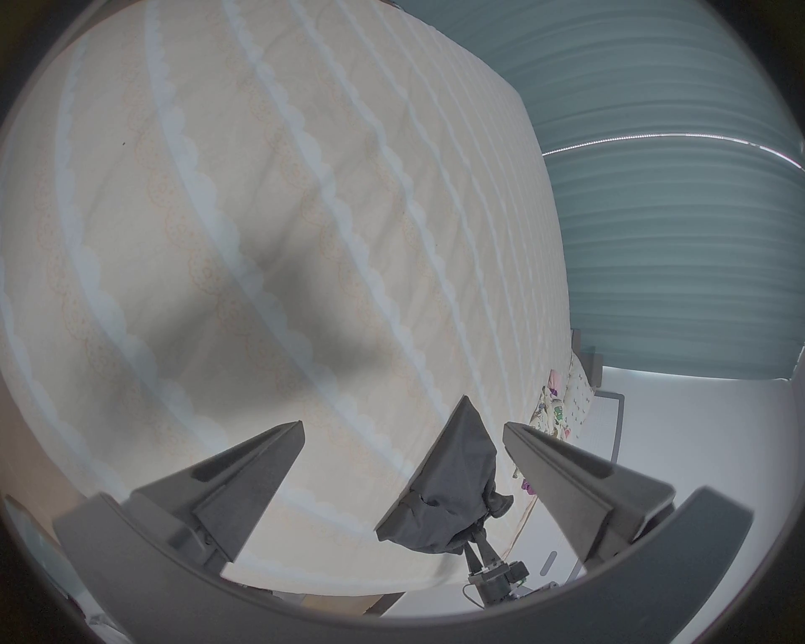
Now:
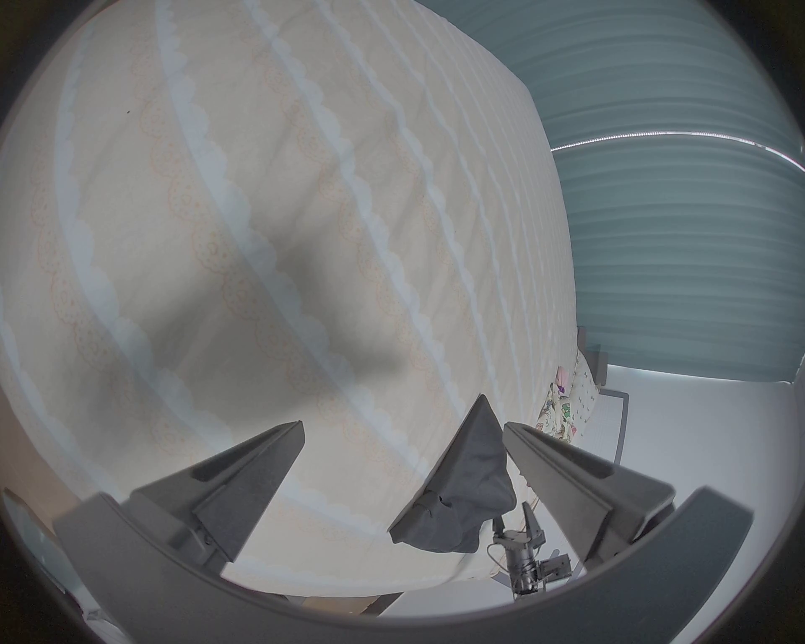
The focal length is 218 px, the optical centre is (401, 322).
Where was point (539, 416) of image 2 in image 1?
[531, 419]
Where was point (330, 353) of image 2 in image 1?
[314, 363]
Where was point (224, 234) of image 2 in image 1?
[216, 260]
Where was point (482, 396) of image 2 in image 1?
[465, 398]
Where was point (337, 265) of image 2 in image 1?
[320, 284]
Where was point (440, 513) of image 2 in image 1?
[426, 513]
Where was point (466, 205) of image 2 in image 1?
[448, 218]
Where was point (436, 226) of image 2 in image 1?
[416, 241]
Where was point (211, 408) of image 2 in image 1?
[208, 413]
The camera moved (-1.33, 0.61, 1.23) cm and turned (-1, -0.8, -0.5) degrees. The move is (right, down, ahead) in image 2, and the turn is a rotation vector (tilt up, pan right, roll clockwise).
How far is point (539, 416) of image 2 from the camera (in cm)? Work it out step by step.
Match in image 1: (531, 419)
Lens distortion: too large to triangulate
Depth: about 54.6 cm
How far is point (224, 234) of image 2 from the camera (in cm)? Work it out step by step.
Match in image 1: (216, 260)
Lens distortion: too large to triangulate
Depth: about 8.2 cm
